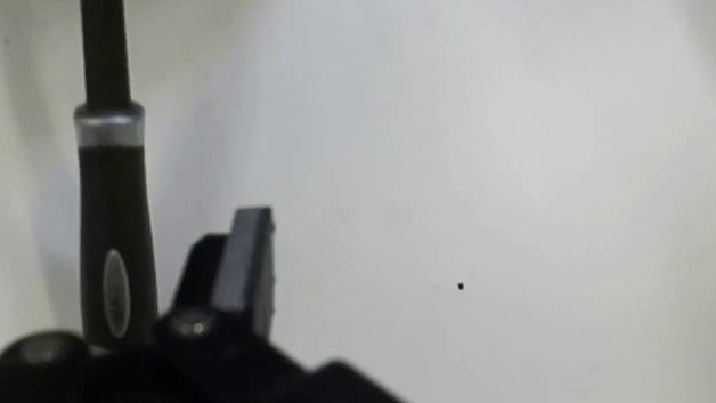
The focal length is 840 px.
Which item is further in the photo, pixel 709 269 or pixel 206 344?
pixel 709 269

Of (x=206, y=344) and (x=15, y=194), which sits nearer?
(x=206, y=344)

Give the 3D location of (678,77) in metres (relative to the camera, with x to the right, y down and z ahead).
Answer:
(0.161, -0.063, 0.421)

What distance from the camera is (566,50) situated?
0.41m

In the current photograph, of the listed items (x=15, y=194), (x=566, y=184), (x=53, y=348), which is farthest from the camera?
(x=566, y=184)

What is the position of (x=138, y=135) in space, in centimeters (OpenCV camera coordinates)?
(-8.0, -2.4, 30.3)

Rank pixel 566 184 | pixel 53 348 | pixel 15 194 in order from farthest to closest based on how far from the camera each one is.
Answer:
pixel 566 184 > pixel 15 194 > pixel 53 348

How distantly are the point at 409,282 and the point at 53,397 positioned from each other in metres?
0.29

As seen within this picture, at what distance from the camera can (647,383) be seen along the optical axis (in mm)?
406

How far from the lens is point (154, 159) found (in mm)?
369

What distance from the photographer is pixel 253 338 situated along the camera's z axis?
11.5 centimetres

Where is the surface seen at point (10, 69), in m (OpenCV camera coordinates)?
(-0.152, -0.058, 0.359)

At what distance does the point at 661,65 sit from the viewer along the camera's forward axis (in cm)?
42.0

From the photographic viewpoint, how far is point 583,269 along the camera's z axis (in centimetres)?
40.4

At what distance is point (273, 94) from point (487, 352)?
6.08 inches

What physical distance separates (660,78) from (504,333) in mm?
151

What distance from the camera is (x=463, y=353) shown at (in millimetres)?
390

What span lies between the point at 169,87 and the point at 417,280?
14.3 centimetres

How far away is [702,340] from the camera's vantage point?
0.41 metres

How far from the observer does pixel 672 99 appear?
419mm

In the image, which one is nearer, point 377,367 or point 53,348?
point 53,348

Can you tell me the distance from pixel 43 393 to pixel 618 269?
1.141 ft

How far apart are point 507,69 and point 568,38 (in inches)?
1.42
